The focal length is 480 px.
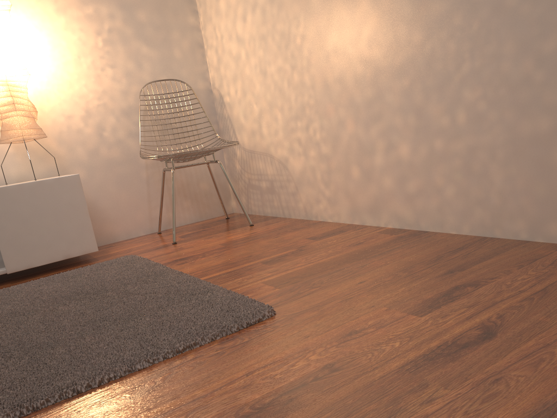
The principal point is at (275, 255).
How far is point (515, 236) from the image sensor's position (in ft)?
5.44

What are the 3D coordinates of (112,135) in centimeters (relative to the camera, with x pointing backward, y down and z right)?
(-283, -71, -96)

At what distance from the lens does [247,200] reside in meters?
3.14

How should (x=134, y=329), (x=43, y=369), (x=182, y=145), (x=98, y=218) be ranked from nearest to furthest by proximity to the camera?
(x=43, y=369)
(x=134, y=329)
(x=98, y=218)
(x=182, y=145)

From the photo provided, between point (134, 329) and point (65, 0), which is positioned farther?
point (65, 0)

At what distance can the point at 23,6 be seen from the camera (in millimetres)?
2507

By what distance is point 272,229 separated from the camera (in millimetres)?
2517

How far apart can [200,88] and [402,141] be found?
5.36ft

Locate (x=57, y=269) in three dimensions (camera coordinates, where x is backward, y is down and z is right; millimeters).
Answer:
(-2406, 68, -1091)

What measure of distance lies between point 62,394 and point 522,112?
60.6 inches

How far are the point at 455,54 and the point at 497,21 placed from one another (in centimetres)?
17

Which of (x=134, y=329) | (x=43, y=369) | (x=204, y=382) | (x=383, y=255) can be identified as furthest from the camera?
(x=383, y=255)

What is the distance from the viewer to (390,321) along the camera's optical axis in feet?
3.82

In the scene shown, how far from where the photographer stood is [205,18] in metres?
2.97

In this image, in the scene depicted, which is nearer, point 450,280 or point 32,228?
point 450,280

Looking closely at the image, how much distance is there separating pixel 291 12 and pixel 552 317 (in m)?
1.89

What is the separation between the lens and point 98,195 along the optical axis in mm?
2830

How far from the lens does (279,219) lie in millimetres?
2789

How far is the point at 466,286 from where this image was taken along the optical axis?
131cm

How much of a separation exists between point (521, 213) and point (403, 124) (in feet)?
1.92

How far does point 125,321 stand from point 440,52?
141 centimetres

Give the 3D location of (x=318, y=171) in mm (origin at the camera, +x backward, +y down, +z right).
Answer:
(-2456, -432, 223)

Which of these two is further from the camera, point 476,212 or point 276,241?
point 276,241
